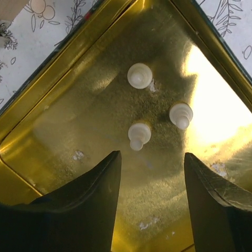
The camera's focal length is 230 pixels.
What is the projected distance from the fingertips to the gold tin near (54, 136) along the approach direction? 2.1 centimetres
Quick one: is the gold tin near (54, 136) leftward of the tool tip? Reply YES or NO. YES
